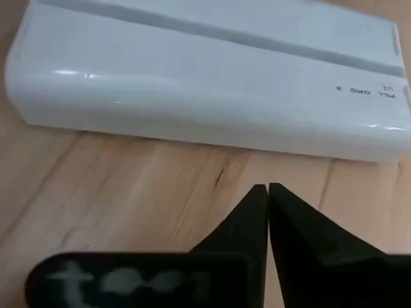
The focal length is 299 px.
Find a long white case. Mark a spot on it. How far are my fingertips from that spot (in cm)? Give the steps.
Where the fingertips would meet: at (270, 198), depth ≈ 11.0 cm
Long white case: at (213, 69), depth ≈ 12.7 cm
Forward = object depth - fingertip depth = 12.7 - 11.0 = 1.7 cm
Right of the fingertips ≈ -2.2 cm
Down from the fingertips ≈ -5.2 cm
Total distance = √(forward² + right² + down²) = √(1.7² + (-2.2)² + (-5.2)²) = 5.9 cm
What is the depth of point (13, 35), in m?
0.141
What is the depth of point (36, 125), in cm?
13.0
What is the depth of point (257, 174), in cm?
15.2
